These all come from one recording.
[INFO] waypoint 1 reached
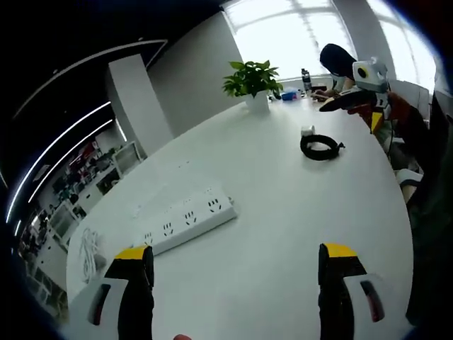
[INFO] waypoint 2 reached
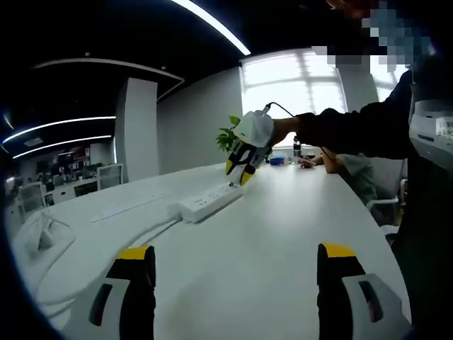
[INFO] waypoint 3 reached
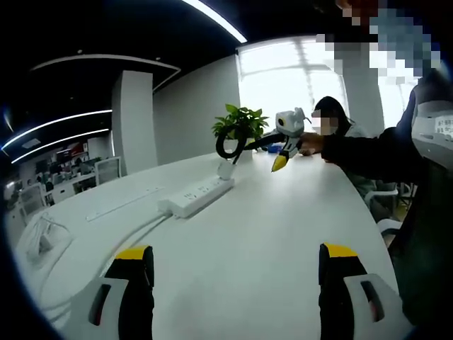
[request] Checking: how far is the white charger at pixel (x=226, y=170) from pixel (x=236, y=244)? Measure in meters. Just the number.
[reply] 0.24
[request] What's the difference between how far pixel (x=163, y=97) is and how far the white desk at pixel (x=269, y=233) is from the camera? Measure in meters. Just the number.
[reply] 3.15
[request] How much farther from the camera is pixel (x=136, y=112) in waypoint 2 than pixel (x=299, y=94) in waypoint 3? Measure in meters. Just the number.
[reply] 0.66
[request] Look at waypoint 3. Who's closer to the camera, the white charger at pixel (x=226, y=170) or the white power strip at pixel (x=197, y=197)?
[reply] white power strip
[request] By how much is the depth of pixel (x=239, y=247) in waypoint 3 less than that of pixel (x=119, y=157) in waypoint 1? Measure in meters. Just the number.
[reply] 1.46
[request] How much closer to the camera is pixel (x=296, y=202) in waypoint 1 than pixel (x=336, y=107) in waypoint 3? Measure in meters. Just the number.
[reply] 0.45
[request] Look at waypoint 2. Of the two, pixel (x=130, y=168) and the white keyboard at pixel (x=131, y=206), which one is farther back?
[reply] pixel (x=130, y=168)
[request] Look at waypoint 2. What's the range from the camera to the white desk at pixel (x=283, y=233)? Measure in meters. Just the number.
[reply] 0.22
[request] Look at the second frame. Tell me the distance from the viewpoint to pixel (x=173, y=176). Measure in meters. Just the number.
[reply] 0.87
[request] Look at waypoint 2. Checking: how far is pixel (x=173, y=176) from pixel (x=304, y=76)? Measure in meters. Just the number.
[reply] 2.41
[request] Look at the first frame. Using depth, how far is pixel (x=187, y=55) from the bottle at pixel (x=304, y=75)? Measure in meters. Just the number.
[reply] 2.62
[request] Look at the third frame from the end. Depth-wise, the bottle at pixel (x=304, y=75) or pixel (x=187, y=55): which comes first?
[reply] bottle at pixel (x=304, y=75)
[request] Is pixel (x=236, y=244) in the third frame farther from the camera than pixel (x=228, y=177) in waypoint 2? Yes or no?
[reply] No
